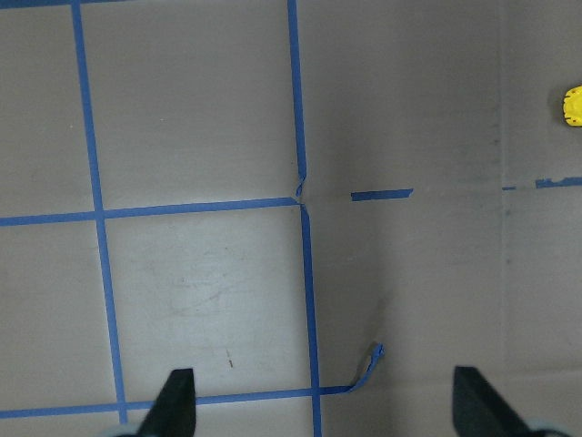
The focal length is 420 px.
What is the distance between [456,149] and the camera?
1.618 feet

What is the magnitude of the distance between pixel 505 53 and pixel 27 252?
601mm

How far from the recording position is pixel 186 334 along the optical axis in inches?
20.10

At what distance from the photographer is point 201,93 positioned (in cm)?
47.7

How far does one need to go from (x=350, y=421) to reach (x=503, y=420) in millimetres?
466

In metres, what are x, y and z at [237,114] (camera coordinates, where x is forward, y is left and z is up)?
(0.481, 0.065, 0.119)

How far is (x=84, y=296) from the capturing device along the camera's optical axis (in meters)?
0.501

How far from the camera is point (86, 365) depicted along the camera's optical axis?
1.677ft

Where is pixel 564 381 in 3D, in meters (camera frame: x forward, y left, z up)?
(0.532, -0.342, -0.208)

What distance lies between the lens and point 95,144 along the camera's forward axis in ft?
1.578

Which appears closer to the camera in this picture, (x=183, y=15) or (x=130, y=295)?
(x=183, y=15)

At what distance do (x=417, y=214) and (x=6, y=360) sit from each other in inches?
20.73

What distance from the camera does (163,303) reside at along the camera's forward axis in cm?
50.5

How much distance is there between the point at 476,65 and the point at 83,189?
476 millimetres

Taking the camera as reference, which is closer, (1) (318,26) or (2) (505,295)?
(1) (318,26)

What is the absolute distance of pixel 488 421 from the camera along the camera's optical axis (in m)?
0.118
